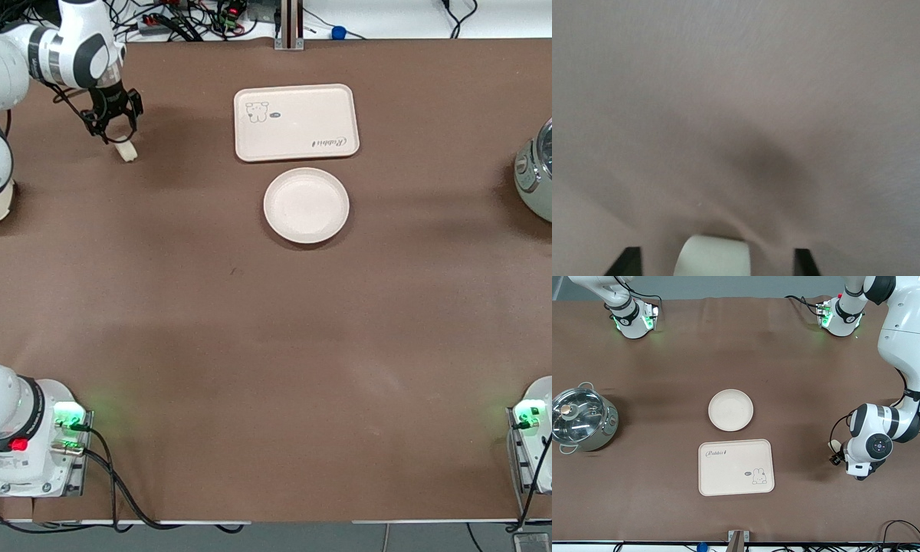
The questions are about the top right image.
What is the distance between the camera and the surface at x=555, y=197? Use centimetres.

19.7 centimetres.

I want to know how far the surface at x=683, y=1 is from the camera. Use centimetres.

16.4 centimetres.

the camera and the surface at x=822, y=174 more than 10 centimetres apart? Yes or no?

Yes.

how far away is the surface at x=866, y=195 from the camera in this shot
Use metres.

0.166 metres.

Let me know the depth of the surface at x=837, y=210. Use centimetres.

17.0 centimetres.

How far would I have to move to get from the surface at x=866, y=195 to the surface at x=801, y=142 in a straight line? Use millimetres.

43 millimetres.

